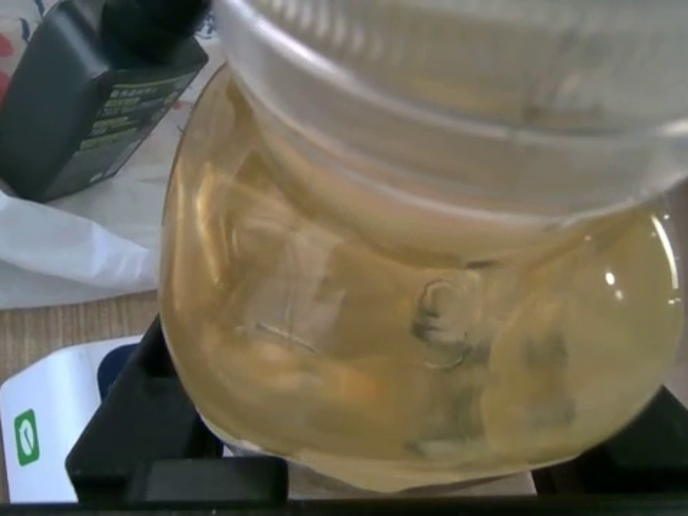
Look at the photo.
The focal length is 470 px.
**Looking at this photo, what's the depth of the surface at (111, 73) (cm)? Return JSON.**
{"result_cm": 17}

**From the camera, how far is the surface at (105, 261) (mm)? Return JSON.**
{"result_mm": 203}

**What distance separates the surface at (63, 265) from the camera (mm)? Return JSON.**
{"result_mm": 190}

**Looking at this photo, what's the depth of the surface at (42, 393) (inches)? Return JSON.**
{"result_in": 6}

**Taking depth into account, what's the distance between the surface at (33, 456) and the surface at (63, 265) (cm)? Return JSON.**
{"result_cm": 8}

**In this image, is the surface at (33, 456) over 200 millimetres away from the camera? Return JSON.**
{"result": false}

